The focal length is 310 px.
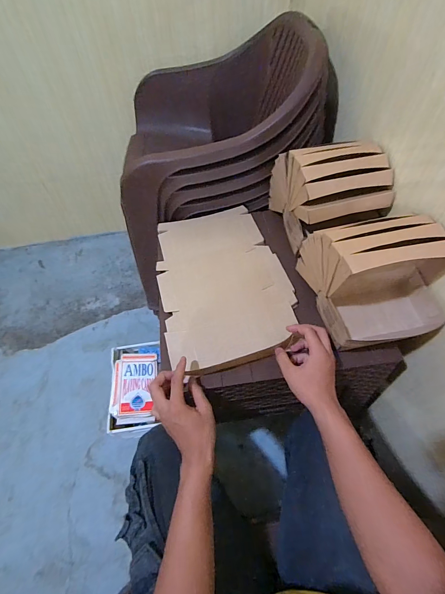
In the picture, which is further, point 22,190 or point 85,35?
point 22,190

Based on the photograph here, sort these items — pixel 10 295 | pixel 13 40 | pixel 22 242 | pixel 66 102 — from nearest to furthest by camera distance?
pixel 13 40
pixel 66 102
pixel 10 295
pixel 22 242

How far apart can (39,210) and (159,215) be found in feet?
3.524

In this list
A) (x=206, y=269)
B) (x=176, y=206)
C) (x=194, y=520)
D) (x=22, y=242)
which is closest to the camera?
(x=194, y=520)

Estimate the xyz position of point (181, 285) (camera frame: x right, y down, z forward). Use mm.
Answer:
(-90, -26, 662)

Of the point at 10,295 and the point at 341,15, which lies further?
the point at 10,295

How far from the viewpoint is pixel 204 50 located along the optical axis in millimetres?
1054

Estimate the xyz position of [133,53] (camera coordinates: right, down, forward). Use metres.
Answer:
(-0.308, -0.844, 1.045)

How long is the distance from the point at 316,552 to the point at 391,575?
0.178 m

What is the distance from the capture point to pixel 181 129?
110.6 cm

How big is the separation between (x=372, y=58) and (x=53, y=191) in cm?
138.2

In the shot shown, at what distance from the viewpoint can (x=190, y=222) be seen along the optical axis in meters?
0.780

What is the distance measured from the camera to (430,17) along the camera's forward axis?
1.586ft

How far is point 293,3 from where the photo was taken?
0.929m

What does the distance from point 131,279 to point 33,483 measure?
850 mm

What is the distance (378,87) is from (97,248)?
135.5cm

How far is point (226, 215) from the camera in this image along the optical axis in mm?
788

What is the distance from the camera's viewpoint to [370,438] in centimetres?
80.1

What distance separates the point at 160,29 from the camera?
99.9cm

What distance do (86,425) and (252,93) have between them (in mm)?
1275

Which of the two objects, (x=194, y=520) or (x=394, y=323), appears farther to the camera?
(x=394, y=323)

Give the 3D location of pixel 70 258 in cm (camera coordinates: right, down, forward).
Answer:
(-77.1, -19.4, 153.5)

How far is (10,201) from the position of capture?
1487 mm
